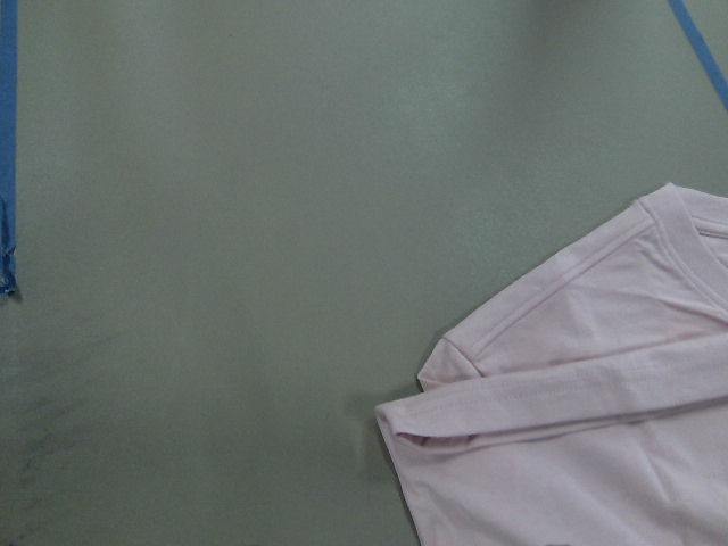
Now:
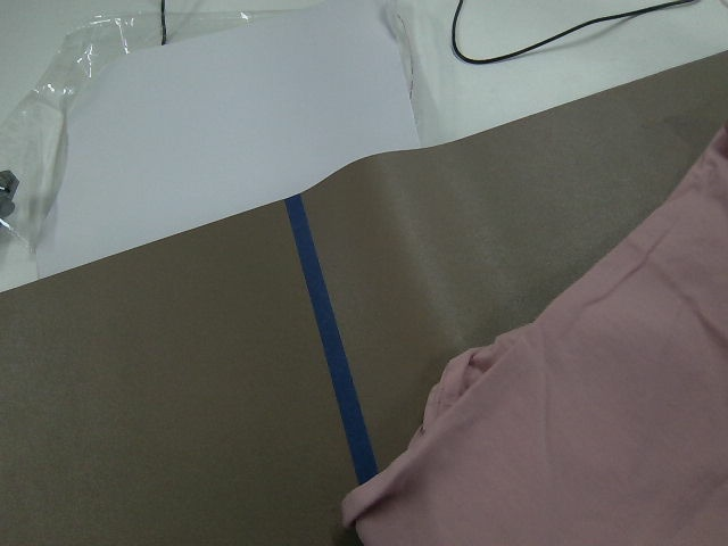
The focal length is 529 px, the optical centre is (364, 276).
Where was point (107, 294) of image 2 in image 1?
out of view
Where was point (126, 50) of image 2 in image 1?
out of view
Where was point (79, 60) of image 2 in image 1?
out of view
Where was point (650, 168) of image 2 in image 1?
out of view
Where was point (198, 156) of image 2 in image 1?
out of view
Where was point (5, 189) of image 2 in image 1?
out of view
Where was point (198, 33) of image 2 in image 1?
out of view
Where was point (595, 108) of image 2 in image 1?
out of view
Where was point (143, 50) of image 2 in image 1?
out of view
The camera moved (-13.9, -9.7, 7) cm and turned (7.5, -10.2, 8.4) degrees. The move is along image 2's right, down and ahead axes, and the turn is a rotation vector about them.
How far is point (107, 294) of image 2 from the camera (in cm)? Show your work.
Same point in image 1: out of view, so can't triangulate
Depth ≈ 30.5 cm
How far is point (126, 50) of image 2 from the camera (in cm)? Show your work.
Same point in image 1: out of view, so can't triangulate
Depth ≈ 57.3 cm
